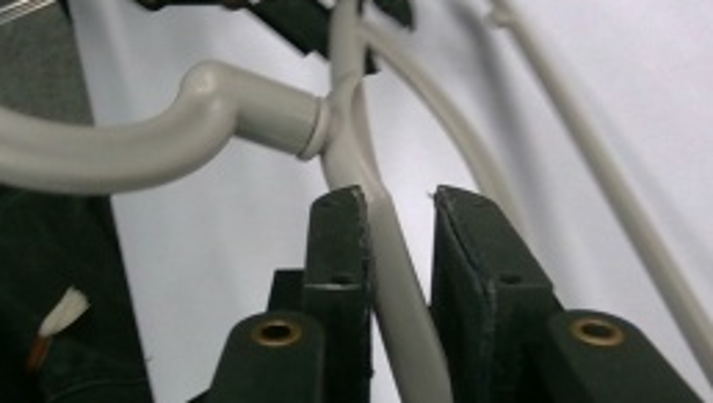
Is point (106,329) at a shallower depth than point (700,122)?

No.

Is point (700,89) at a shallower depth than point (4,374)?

Yes.

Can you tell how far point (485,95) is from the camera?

About 27.3 cm.

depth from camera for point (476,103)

About 27.1 cm.

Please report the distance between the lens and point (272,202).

About 26.4 cm.

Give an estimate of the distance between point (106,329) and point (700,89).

About 32.2 cm.

